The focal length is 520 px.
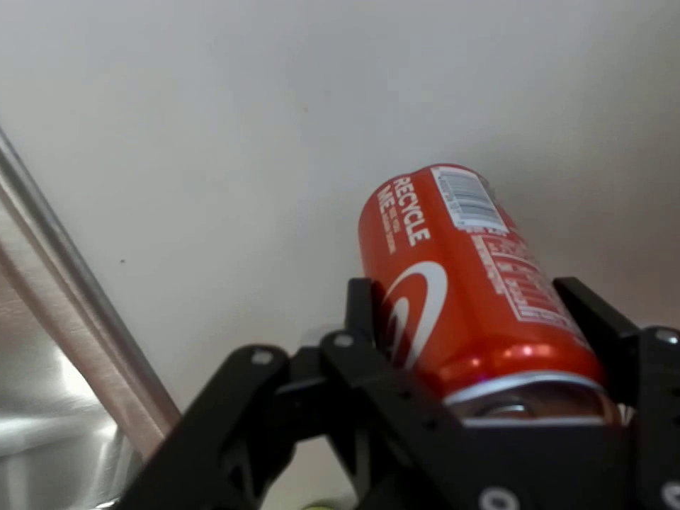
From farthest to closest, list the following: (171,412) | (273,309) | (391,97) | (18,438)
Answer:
(18,438) > (171,412) > (273,309) > (391,97)

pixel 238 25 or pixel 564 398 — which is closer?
pixel 564 398

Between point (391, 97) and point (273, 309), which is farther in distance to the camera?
point (273, 309)

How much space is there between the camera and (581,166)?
0.854ft

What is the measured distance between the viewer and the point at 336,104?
0.743 ft

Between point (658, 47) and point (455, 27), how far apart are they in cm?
9.9

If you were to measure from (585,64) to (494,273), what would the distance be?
5.87 inches

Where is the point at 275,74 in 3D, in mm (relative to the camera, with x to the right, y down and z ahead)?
(-26, -75, 216)

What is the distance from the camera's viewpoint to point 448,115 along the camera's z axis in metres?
0.236

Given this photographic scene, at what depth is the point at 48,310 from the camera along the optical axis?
0.270 meters

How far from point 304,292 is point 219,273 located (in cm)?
4.6

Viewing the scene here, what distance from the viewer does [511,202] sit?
0.877 ft

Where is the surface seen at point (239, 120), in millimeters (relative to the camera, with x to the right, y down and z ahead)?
(-43, -58, 225)

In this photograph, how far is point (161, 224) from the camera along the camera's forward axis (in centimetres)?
25.0

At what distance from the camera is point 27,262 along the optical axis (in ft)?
0.830

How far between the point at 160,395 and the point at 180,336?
4.9 cm

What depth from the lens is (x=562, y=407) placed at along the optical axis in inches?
4.60

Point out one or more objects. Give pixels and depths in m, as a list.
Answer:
- can [471,283]: 0.134 m
